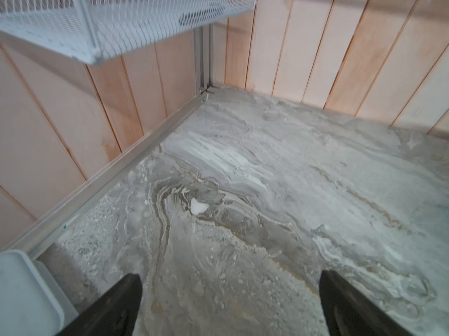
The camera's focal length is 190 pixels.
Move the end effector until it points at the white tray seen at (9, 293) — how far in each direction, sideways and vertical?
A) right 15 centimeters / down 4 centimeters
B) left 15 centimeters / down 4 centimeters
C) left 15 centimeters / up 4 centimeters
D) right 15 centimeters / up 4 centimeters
B
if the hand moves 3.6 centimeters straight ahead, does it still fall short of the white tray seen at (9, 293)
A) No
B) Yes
A
